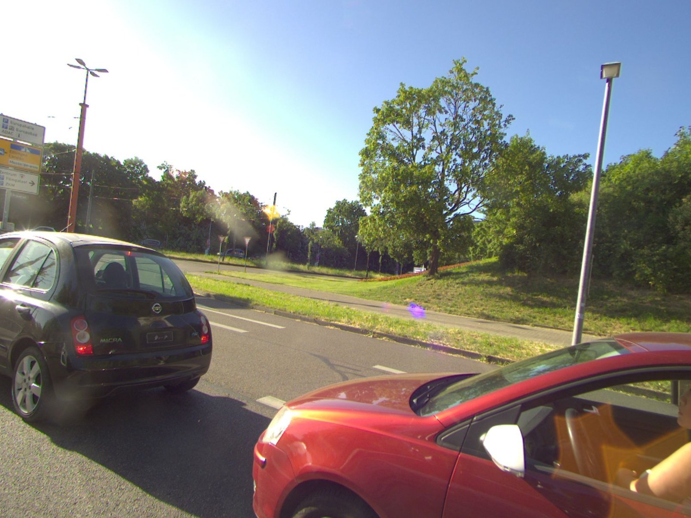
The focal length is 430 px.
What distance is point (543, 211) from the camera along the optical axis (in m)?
20.8

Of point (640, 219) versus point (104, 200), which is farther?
point (104, 200)

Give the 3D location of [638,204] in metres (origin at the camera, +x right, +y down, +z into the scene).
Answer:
(13.60, -2.42, 20.54)

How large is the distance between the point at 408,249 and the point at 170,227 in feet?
146

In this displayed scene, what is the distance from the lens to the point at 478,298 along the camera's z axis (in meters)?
19.5

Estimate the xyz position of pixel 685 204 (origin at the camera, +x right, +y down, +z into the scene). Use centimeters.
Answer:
(1463, -224, 1919)

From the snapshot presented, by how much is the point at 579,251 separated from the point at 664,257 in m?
3.10

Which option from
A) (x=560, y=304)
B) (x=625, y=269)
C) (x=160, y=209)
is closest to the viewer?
(x=560, y=304)

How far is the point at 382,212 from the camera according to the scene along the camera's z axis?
825 inches

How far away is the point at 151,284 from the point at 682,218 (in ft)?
66.8

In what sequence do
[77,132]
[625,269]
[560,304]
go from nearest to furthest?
[560,304]
[625,269]
[77,132]

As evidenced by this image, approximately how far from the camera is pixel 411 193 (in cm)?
1977

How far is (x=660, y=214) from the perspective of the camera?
1851 cm

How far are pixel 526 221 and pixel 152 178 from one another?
232 ft

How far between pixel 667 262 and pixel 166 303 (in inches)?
777

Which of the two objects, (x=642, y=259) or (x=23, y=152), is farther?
(x=23, y=152)

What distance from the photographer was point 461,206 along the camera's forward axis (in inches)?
999

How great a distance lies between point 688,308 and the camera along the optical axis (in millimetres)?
15859

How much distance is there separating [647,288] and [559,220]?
4533 millimetres

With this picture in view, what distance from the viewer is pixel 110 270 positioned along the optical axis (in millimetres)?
4491

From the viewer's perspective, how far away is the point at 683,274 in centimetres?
1730

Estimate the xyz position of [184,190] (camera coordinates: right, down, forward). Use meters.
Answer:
(-27.97, -11.45, 72.93)

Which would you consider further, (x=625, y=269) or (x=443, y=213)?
(x=443, y=213)
